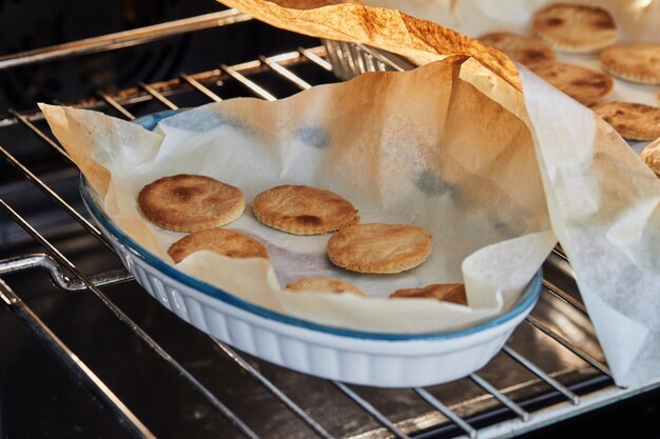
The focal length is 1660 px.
From where this photo was taken, how far away is the golden brown pastry disc near (380, 247)? Roughly is fine. Answer: About 102 cm.
Please tell me the depth of the baking dish near (311, 336) as seen from the camera. Roughly is fine. Answer: Roughly 89 cm from the viewpoint.
what length is the golden brown pastry disc near (380, 247)
Roughly is fine. Answer: Around 6 cm, longest side.
Next, the distance between the baking dish near (311, 336) and the golden brown pastry disc near (380, 247). Roughly is fine. Answer: The distance is about 14 cm.
